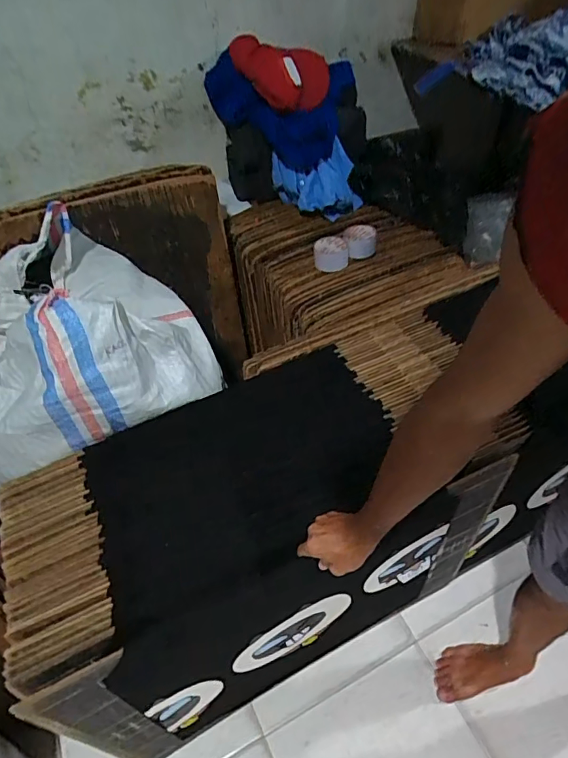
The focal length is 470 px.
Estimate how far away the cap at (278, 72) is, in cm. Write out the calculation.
Endpoints: (229, 53), (330, 79)
Physical size ≈ 24.0 cm
Size in pixels = √((330 − 229)² + (79 − 53)²) = 104 px
Depth = focal length × physical size / size in pixels = 470 × 24.0 / 104 = 108.5 cm
